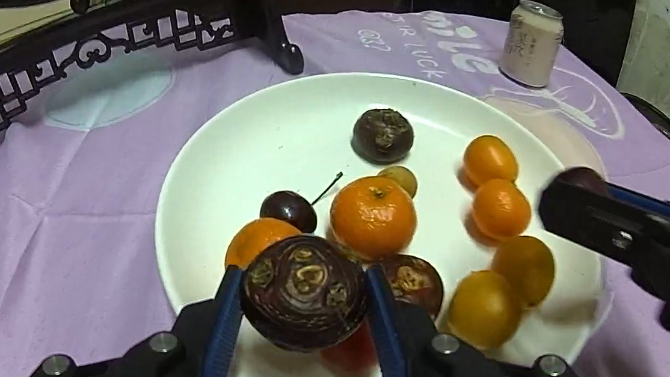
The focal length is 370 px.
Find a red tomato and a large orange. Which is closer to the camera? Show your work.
Red tomato: pixel (354, 355), depth ≈ 13.7 cm
Large orange: pixel (370, 216), depth ≈ 17.7 cm
Compare the depths: 13.7 < 17.7
Answer: red tomato
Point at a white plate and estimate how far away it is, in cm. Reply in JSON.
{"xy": [280, 137], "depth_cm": 26.1}
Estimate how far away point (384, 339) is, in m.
0.09
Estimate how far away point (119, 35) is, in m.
0.31
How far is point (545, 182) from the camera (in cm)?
21.5
